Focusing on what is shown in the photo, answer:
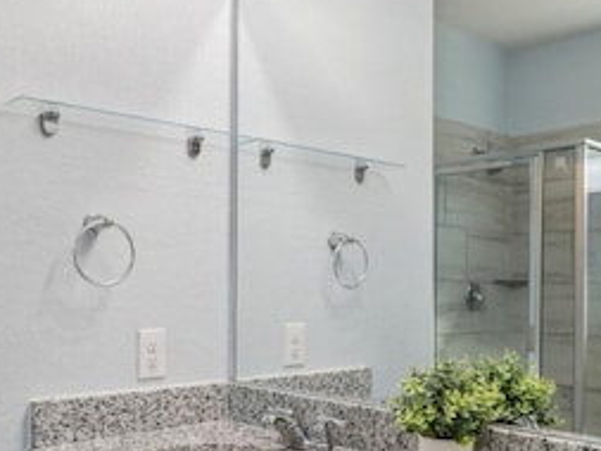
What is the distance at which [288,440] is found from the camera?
1.66 metres

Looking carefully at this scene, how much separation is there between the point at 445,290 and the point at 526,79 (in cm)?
44

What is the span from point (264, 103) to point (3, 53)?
660 mm

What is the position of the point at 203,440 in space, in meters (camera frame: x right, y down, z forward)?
(-0.22, 0.49, 1.70)

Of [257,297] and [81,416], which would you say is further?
[257,297]

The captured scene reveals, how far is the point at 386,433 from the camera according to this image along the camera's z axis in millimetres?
1597

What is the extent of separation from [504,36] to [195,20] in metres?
0.84

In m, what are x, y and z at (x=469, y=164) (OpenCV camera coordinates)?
(0.34, -0.12, 1.56)

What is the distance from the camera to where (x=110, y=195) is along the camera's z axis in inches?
70.4

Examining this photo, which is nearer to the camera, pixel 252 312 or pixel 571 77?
pixel 571 77

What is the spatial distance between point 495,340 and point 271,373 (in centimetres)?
66

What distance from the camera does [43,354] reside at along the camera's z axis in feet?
5.41

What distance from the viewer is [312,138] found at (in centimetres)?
193

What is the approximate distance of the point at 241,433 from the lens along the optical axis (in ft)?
5.88

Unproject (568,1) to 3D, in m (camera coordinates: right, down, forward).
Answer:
(0.48, -0.39, 1.41)

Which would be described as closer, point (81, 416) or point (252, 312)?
point (81, 416)

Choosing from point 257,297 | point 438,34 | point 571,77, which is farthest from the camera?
point 257,297

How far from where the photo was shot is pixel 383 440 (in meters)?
1.60

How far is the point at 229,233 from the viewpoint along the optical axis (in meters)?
2.02

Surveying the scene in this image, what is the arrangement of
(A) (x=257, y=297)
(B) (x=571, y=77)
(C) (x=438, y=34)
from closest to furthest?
(B) (x=571, y=77)
(C) (x=438, y=34)
(A) (x=257, y=297)

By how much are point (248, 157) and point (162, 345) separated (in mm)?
539

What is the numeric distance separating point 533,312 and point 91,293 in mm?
971

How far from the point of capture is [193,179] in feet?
6.40
